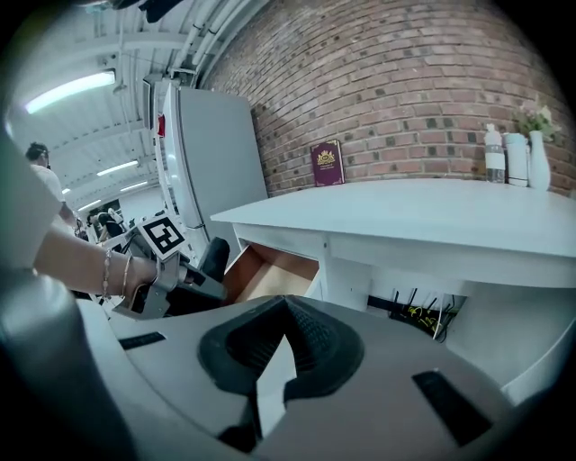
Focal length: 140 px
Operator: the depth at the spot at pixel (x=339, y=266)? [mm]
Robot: 252 millimetres from the camera.
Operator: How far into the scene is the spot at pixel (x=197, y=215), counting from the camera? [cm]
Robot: Maybe 64.1 centimetres.
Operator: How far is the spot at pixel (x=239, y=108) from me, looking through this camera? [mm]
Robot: Close to 713 millimetres.
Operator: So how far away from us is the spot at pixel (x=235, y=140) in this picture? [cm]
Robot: Its depth is about 73.9 centimetres.
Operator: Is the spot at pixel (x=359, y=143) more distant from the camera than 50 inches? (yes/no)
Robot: no
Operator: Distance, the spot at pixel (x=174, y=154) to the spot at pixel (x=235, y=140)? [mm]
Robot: I get 373 millimetres.
